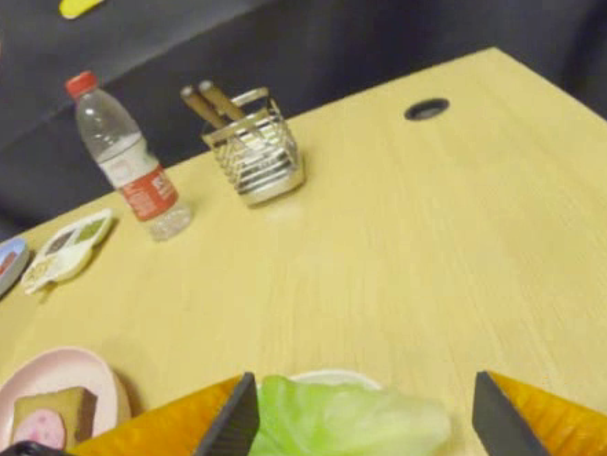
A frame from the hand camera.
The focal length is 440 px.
Which is further off, the wooden worktop seen at (x=531, y=230) or the pink plate seen at (x=91, y=368)? Answer: The pink plate, I'd say.
Distance of the flat card seen at (x=68, y=250) from camera < 120 centimeters? Answer: Yes.
What is the distance between the camera and the spot at pixel (x=99, y=28), in cm? Round it. Answer: Roughly 71 centimeters.
Verify: the spot at pixel (x=207, y=364) has smaller depth from the camera than the spot at pixel (x=483, y=46). Answer: Yes.
What is the Euclidean distance between the pink plate seen at (x=91, y=368) and the flat card seen at (x=68, y=250), in cm? Round it. Answer: Around 34 centimeters.
What is the distance between the spot at pixel (x=560, y=266) and the wooden worktop seen at (x=531, y=230), measured point to point, in cm? Round it. Answer: Around 5 centimeters, point to point.
